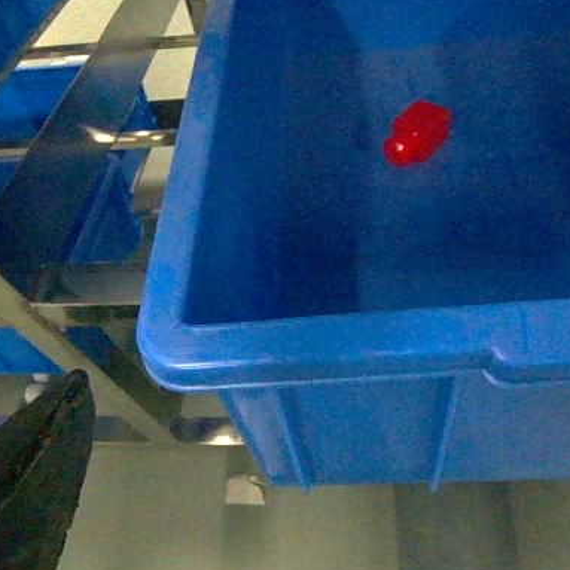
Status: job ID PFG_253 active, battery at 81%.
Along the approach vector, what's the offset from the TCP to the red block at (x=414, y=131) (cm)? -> 40.4
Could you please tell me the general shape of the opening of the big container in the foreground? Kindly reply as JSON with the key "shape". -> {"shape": "rectangular"}
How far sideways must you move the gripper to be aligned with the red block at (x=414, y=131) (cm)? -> 9.4 right
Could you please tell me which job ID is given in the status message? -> The job ID given is PFG_253.
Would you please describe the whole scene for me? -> A large blue plastic bin fills much of the view, with a small, shiny red object lying inside it. To the left are metal frame bars with more blue plastic behind them, and a dark object pokes in at the lower left edge. A grey floor is visible below.
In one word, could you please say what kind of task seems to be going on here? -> Picking
